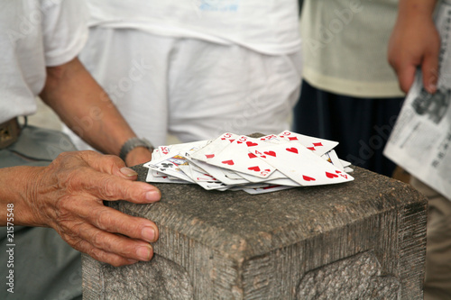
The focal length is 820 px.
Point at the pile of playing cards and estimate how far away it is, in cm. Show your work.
Position in the image: (251, 163)
Edge pixels: (144, 165), (348, 163)
Apparent size = sqrt((348 - 144)^2 + (165 - 163)^2) = 204 px
Real size: about 18.8 cm
Depth = focal length * real size / apparent size = 820 * 18.8 / 204 = 75.6 cm
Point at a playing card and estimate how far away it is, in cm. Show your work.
Position in the image: (300, 164)
Edge pixels: (249, 149), (350, 180)
Apparent size = sqrt((350 - 249)^2 + (180 - 149)^2) = 106 px
Real size: about 9.7 cm
Depth = focal length * real size / apparent size = 820 * 9.7 / 106 = 75.0 cm
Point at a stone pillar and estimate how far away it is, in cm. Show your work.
Position in the image: (275, 245)
Edge pixels: (83, 259), (424, 234)
Apparent size = sqrt((424 - 83)^2 + (259 - 234)^2) = 342 px
Real size: about 29.8 cm
Depth = focal length * real size / apparent size = 820 * 29.8 / 342 = 71.5 cm
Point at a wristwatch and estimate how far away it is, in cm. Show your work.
Position in the image: (133, 145)
Edge pixels: (119, 151), (149, 141)
Apparent size = sqrt((149 - 119)^2 + (151 - 141)^2) = 32 px
Real size: about 4.0 cm
Depth = focal length * real size / apparent size = 820 * 4.0 / 32 = 102.5 cm
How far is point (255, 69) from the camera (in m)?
1.293
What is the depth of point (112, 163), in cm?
78.2
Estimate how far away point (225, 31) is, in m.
1.248
